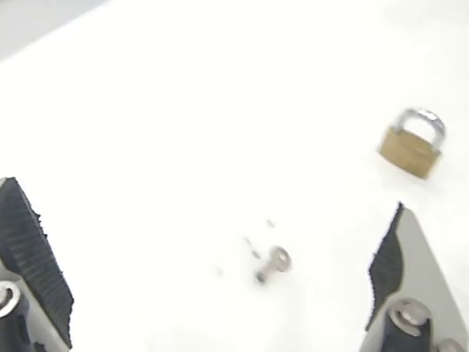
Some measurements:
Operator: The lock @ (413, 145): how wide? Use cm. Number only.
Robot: 4.4
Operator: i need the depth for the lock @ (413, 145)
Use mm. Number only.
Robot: 284
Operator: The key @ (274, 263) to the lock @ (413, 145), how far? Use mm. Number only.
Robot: 144
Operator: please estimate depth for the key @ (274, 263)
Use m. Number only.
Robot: 0.279
